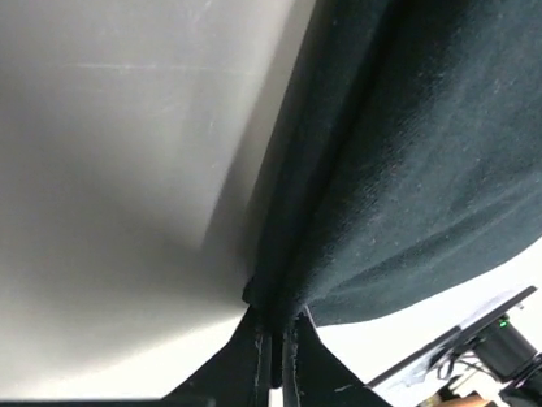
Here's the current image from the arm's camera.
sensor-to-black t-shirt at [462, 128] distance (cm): 13.0
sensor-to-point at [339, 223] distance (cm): 12.0
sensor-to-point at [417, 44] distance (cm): 10.0
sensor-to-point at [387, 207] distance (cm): 13.0
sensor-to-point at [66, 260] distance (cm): 8.8
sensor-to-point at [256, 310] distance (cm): 13.0
